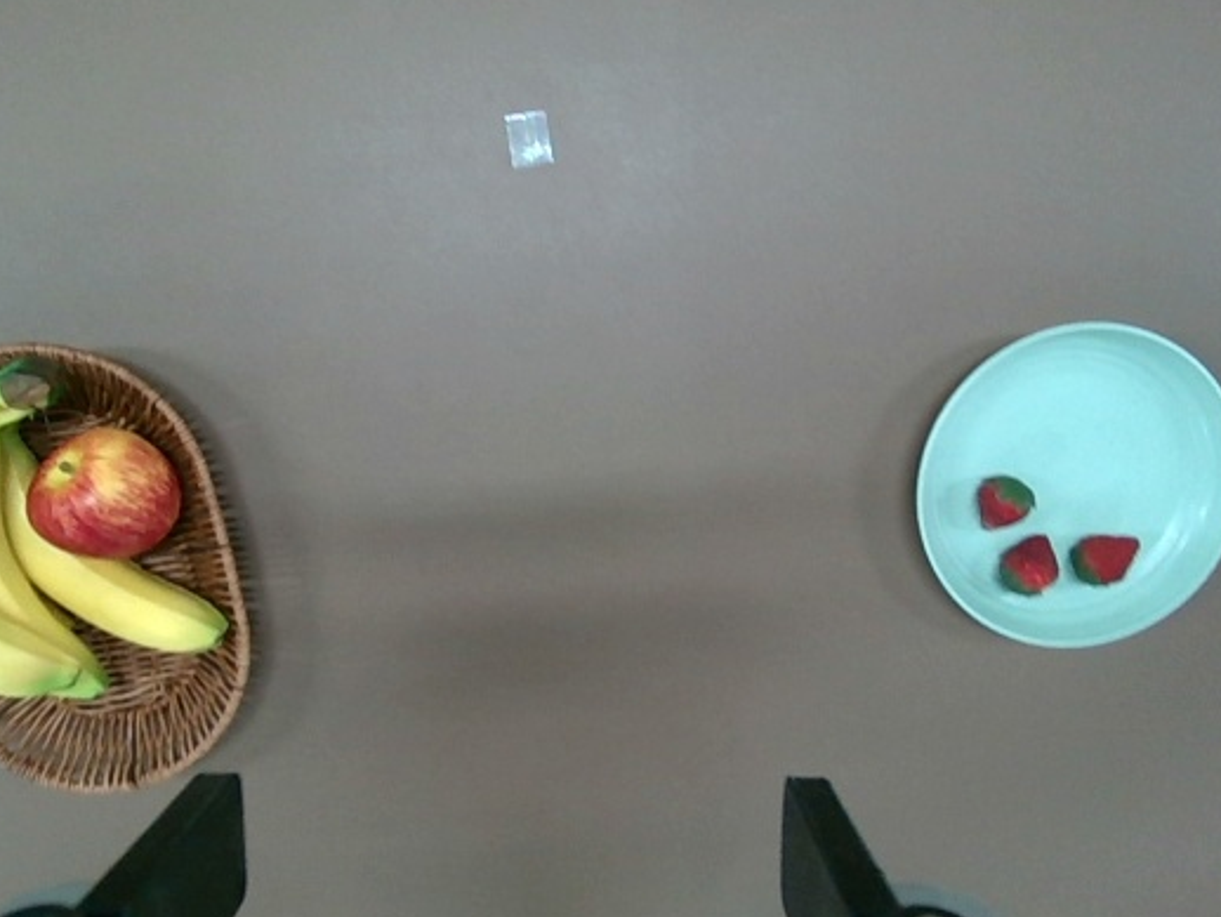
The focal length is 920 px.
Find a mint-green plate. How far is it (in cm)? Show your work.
Pixel: (1101, 416)
Opposite edges: (1080, 324), (1080, 644)
Apparent span = 644 - 324 = 320 px
True span ≈ 19.7 cm
Distance = focal length · true span / apparent span = 920 · 19.7 / 320 = 56.6 cm
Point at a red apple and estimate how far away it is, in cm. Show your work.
Pixel: (107, 493)
Opposite edges: (41, 462), (170, 526)
Apparent span = √((170 - 41)² + (526 - 462)²) = 144 px
True span ≈ 7.6 cm
Distance = focal length · true span / apparent span = 920 · 7.6 / 144 = 48.6 cm
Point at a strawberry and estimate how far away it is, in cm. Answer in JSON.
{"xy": [1101, 557], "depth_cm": 55.2}
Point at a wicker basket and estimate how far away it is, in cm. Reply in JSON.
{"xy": [166, 710], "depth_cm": 57.7}
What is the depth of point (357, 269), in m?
0.545
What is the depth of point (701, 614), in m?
0.579
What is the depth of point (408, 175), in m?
0.537
